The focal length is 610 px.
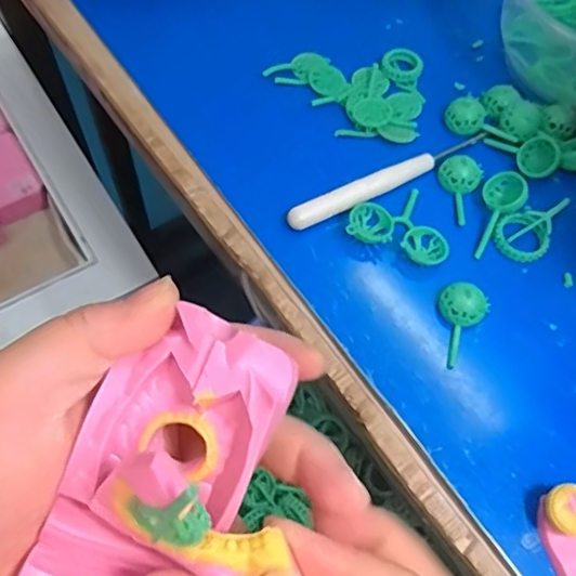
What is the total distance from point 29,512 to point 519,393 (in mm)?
196

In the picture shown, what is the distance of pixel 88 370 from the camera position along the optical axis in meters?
0.163

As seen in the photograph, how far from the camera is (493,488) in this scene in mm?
243

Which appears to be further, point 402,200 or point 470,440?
point 402,200

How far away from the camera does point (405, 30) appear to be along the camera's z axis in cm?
36.6

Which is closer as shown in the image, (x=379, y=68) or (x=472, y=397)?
(x=472, y=397)

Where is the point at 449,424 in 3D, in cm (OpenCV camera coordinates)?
(6.7, 5.7, 25.4)

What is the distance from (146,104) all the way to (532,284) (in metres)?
0.215

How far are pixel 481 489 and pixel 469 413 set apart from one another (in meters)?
0.031

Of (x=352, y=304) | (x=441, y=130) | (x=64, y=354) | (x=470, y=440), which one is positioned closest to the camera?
(x=64, y=354)

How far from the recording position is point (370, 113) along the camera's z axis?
32.3 cm

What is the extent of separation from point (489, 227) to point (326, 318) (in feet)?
0.302

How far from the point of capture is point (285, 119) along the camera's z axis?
0.325 metres

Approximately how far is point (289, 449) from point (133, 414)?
0.149ft

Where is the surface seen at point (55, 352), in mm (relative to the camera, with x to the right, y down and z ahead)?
(-60, 17, 158)

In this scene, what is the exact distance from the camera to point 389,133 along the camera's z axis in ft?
1.043

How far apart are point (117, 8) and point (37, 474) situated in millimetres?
301

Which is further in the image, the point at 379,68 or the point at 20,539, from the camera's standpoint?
the point at 379,68

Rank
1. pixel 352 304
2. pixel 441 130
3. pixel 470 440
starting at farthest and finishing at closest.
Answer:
pixel 441 130, pixel 352 304, pixel 470 440

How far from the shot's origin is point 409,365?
0.266 m

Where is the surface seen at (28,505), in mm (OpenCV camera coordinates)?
(-66, 55, 157)

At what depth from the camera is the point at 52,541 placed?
0.169m

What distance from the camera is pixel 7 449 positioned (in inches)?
5.92
